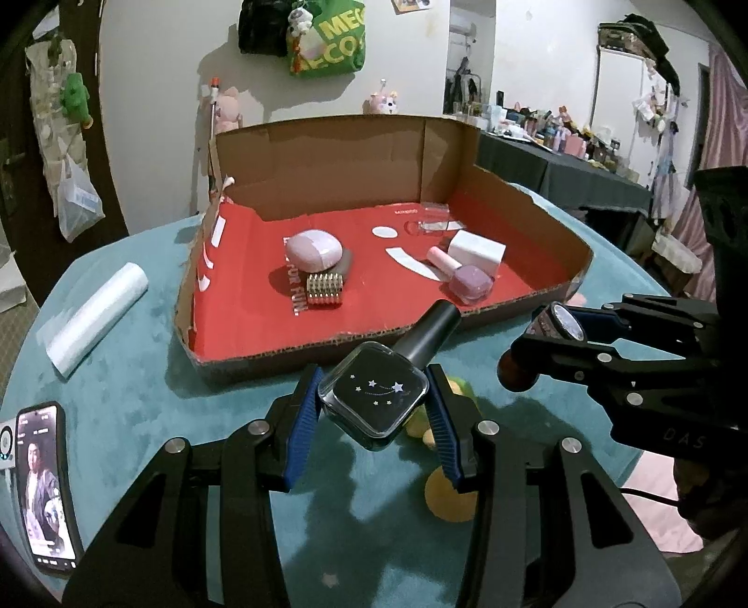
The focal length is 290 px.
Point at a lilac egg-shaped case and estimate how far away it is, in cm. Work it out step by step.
Pixel: (312, 250)
Edge pixels: (287, 257), (341, 245)
Apparent span = √((341 − 287)² + (257 − 245)²) = 55 px
Actual span ≈ 4.9 cm
Depth = focal length × actual span / apparent span = 290 × 4.9 / 55 = 25.8 cm
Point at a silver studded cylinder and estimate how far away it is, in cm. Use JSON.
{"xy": [325, 289], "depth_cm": 24.1}
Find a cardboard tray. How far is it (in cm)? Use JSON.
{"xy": [262, 369], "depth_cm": 17.9}
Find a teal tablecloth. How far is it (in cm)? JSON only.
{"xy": [139, 374], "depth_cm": 17.9}
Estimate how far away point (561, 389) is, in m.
0.188
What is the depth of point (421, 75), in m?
1.089
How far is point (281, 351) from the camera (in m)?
0.164
